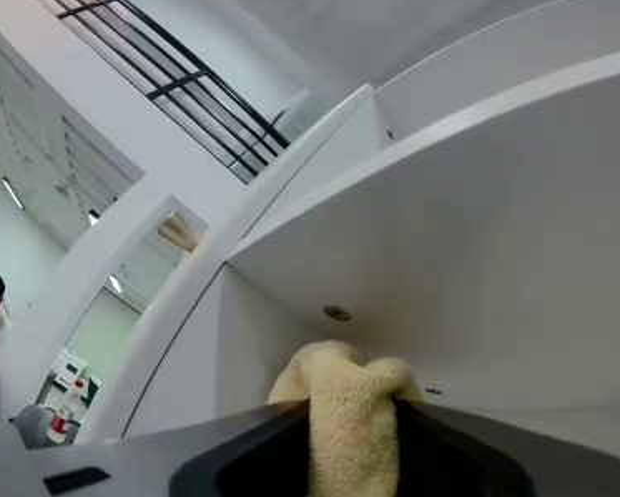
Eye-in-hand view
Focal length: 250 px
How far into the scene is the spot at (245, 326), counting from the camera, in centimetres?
It's roughly 12.6 centimeters from the lens.
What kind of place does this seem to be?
It looks like the inside of a bright room with white walls, ceiling lights and a black metal railing up high.
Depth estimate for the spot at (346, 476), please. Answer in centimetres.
Close to 6.3 centimeters.
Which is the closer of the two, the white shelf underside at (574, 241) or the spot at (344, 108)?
It looks like the white shelf underside at (574, 241) is nearer.
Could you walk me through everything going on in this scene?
A dark gripper at the bottom holds a pale yellow, fuzzy cloth up close to a white, shelf-like piece of furniture with small round fittings. The view is tilted, with a black railing at the upper left. Farther back on the left are ceiling lights and a small cluster of objects, including something red and white.
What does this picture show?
It shows a gripper holding a yellowish cloth beside white panels that look like shelving, seen at a tilted angle in a bright indoor space.
